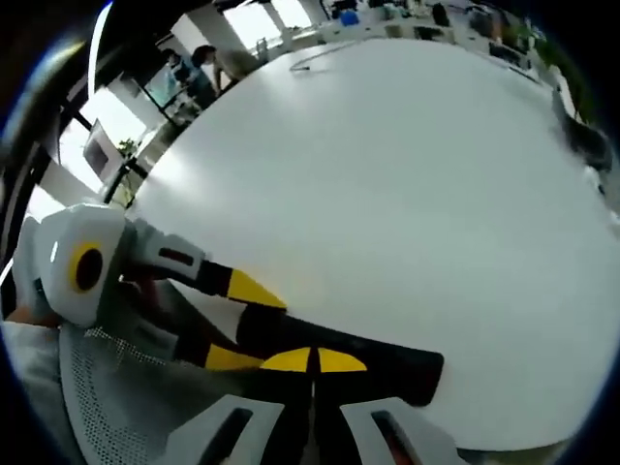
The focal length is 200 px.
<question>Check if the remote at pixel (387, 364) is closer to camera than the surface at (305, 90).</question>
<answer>yes</answer>
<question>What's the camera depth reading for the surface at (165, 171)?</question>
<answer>45 cm</answer>
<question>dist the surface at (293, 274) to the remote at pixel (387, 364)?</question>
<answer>11 cm</answer>
